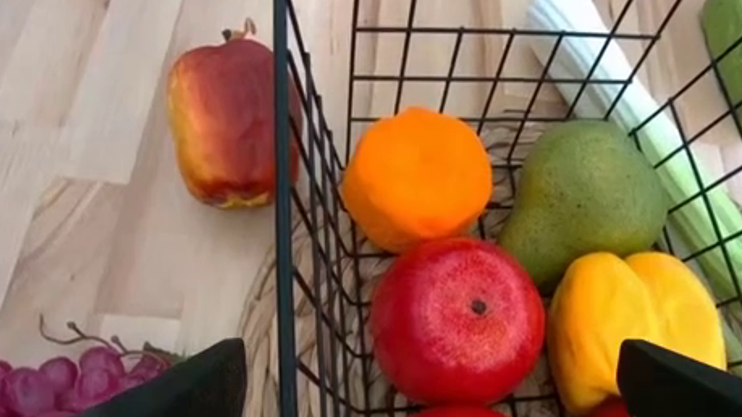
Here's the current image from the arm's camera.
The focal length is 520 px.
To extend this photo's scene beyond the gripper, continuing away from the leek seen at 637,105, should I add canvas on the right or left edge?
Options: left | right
left
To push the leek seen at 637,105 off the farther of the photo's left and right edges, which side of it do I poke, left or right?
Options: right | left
right
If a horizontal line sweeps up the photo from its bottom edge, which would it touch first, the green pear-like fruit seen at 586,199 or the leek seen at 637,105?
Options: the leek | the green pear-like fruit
the green pear-like fruit
